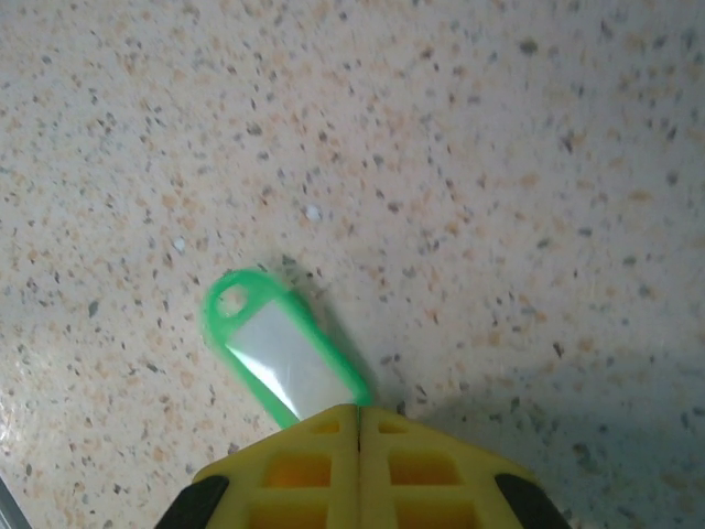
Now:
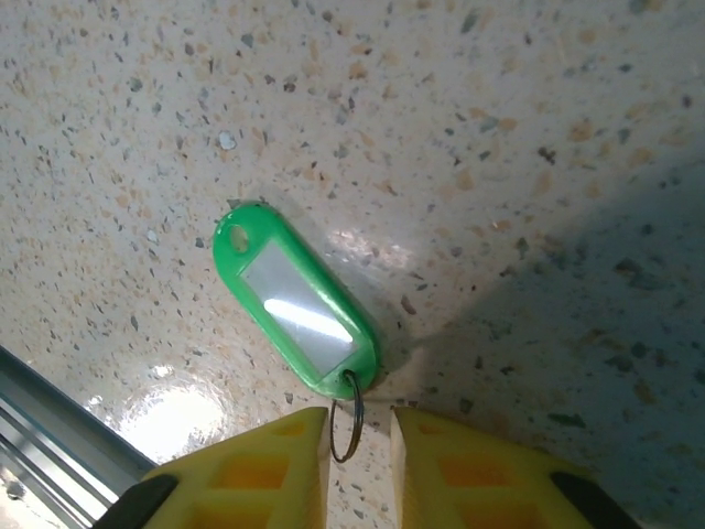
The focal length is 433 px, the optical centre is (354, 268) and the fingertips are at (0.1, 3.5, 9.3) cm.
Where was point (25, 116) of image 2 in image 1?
[115, 85]
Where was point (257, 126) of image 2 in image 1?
[348, 217]
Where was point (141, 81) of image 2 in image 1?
[262, 130]
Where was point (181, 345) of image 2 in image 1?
[136, 352]
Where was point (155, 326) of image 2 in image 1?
[118, 323]
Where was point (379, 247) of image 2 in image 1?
[402, 355]
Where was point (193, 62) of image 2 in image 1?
[320, 146]
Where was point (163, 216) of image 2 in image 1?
[205, 235]
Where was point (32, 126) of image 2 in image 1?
[115, 96]
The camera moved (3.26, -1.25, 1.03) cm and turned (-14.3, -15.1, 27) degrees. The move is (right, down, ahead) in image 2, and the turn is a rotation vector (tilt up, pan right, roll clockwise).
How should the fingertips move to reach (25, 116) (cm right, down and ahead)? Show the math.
Match in image 1: (115, 85)
Lens distortion: small
Without the rotation = (115, 85) rotated by (14.3, 15.1, -27) degrees = (151, 86)
Shift in x = 151 − 25 = 126 px
Pixels from centre = 151 − 354 = -203 px
Depth = (focal length × move right − pixels from centre × move ahead) / shift = (433 × 3.26 − (-203) × 1.03) / 126 = (1411.58 − (-209.09)) / 126 = 1620.67 / 126 = 12.9 cm
Right of the camera = (x − centre x) × depth / focal length = (25 − 354) × 12.9 / 433 = -9.8 cm
Down from the camera = (y − centre y) × depth / focal length = (116 − 268) × 12.9 / 433 = -4.5 cm
From the fingertips = (right, down, depth) − fingertips = (-9.8, -4.5, 12.9) − (0.1, 3.5, 9.3) = (-9.9, -8.0, 3.6) cm
Would closing now pinch that exact spot? no
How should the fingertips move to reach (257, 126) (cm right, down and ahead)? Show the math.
Match in image 1: (348, 217)
Lens distortion: small
Without the rotation = (348, 217) rotated by (14.3, 15.1, -27) degrees = (412, 84)
Shift in x = 412 − 257 = 155 px
Pixels from centre = 412 − 354 = 58 px
Depth = (focal length × move right − pixels from centre × move ahead) / shift = (433 × 3.26 − 58 × 1.03) / 155 = (1411.58 − 59.74) / 155 = 1351.84 / 155 = 8.7 cm
Right of the camera = (x − centre x) × depth / focal length = (257 − 354) × 8.7 / 433 = -1.9 cm
Down from the camera = (y − centre y) × depth / focal length = (126 − 268) × 8.7 / 433 = -2.9 cm
From the fingertips = (right, down, depth) − fingertips = (-1.9, -2.9, 8.7) − (0.1, 3.5, 9.3) = (-2.0, -6.4, -0.6) cm
Would closing now pinch that exact spot? no
